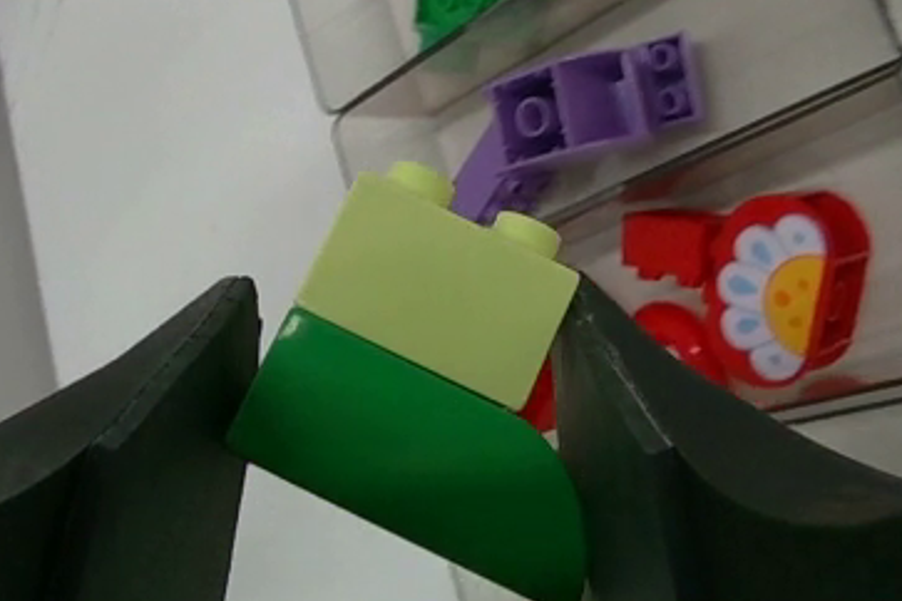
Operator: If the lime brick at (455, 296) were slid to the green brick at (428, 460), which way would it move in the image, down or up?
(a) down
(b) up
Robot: a
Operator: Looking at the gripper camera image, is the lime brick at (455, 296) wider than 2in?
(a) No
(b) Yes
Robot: a
